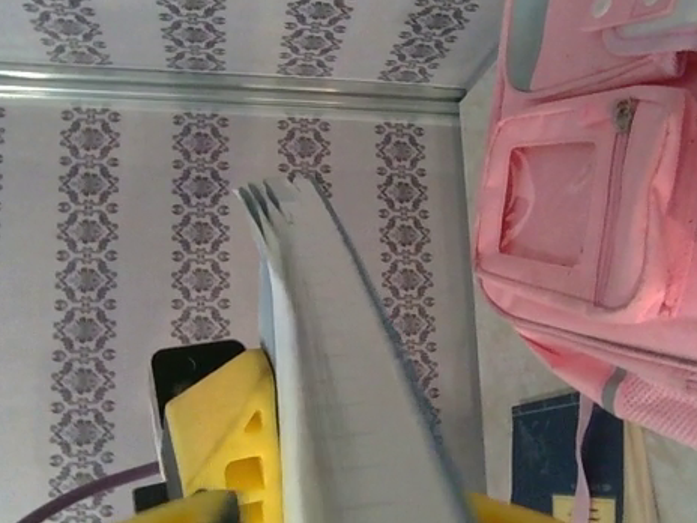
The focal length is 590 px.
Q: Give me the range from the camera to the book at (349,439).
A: Roughly 80 mm
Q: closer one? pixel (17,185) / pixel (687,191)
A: Pixel (687,191)
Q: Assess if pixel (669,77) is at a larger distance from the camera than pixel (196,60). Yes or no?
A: No
